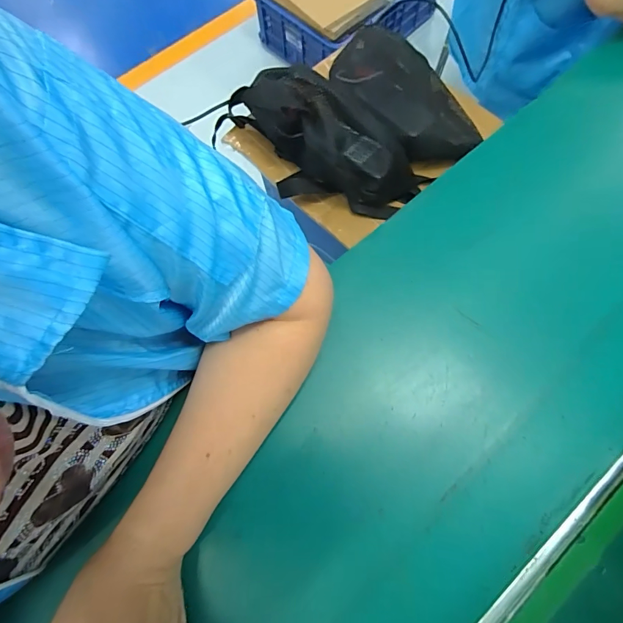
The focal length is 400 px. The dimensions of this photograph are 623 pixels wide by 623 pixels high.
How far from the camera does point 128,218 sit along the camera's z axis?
18.9 cm

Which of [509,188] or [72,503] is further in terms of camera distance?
[509,188]

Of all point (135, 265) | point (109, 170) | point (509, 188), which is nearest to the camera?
point (109, 170)

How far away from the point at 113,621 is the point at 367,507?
195 millimetres

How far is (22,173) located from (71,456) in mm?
195

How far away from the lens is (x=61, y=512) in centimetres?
27.1

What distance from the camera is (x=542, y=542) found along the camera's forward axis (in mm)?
322

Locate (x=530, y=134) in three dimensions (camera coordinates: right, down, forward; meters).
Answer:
(0.252, -0.204, 0.458)

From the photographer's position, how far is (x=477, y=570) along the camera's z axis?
1.043 ft

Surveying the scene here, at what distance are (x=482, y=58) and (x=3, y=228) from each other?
0.962 m

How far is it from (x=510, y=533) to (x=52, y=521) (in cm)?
34.7

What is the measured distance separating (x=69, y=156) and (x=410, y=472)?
1.095 feet

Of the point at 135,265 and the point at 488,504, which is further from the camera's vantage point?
the point at 488,504

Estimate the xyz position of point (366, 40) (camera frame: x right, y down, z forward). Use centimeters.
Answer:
(8.7, -43.2, 63.2)

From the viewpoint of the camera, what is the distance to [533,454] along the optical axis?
1.156 feet

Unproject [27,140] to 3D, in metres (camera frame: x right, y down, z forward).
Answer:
(-0.105, -0.063, 0.147)

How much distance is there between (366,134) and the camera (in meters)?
0.566

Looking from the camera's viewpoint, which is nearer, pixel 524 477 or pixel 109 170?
pixel 109 170

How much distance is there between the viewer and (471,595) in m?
0.311

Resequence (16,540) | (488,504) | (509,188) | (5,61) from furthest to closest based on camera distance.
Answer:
(509,188), (488,504), (16,540), (5,61)

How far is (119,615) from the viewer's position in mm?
251

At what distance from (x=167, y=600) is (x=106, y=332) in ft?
0.649

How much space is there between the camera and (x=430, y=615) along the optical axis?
0.305 metres
